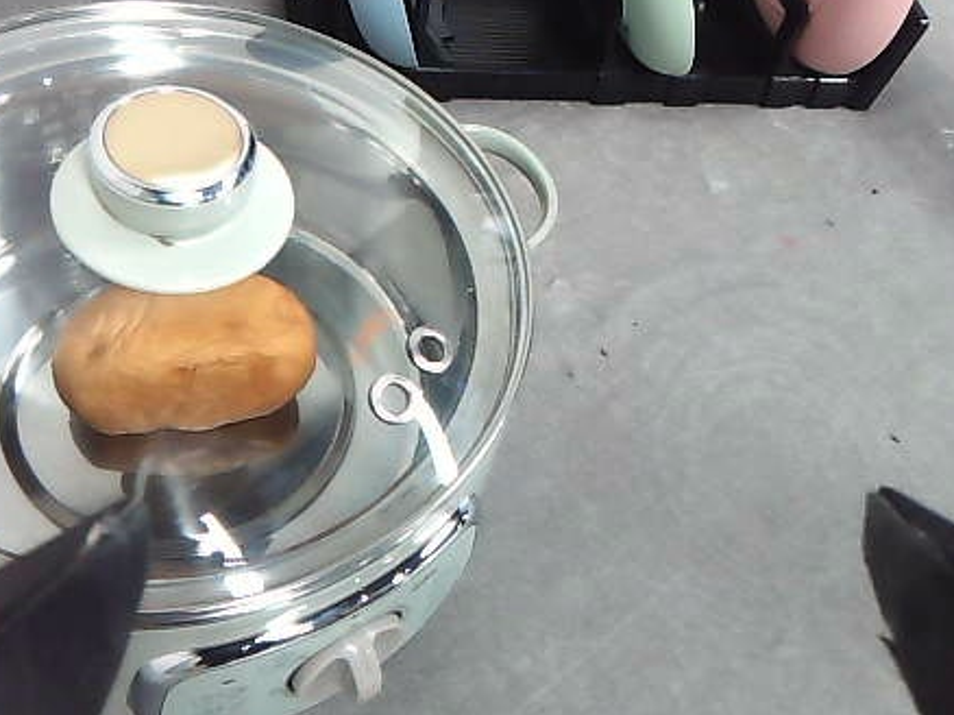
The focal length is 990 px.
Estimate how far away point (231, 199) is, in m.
0.299
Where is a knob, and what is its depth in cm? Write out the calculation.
Pixel: (349, 663)
Edge pixels: (306, 698), (406, 636)
Apparent size = √((406 - 306)² + (698 - 636)²) = 118 px
Physical size ≈ 3.7 cm
Distance = focal length · physical size / apparent size = 990 · 3.7 / 118 = 31.0 cm
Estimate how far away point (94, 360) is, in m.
0.360
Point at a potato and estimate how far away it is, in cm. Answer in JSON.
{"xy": [218, 358], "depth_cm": 36.8}
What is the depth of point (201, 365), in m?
0.367
